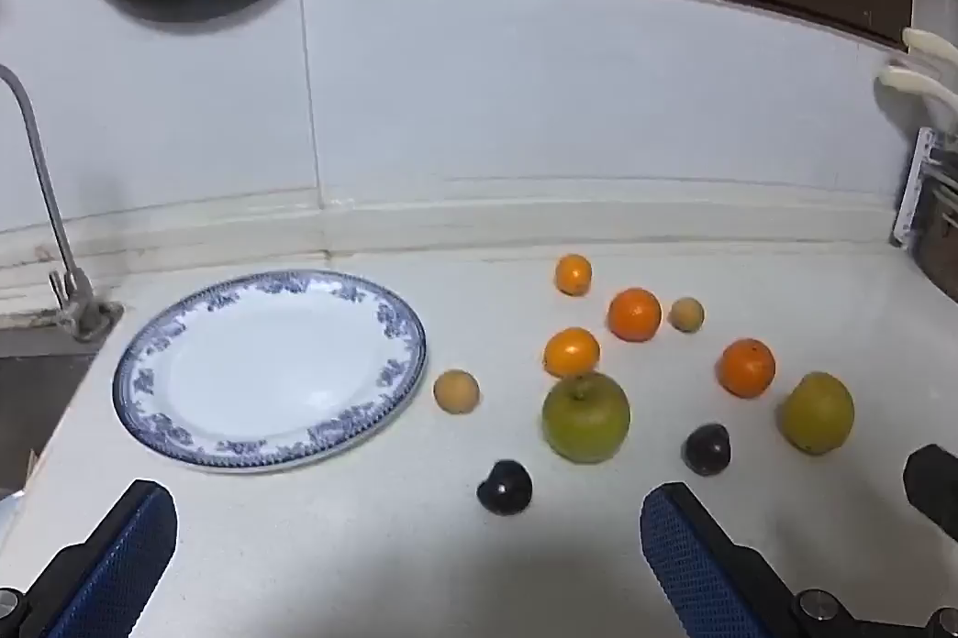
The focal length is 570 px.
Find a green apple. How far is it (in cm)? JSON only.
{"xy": [585, 412], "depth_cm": 28.0}
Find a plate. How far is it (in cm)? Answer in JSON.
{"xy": [264, 370], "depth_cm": 37.8}
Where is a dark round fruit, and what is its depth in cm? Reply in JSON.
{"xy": [504, 490], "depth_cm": 26.7}
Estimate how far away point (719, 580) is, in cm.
7.1
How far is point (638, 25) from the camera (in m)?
0.43
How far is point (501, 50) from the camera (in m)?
0.44
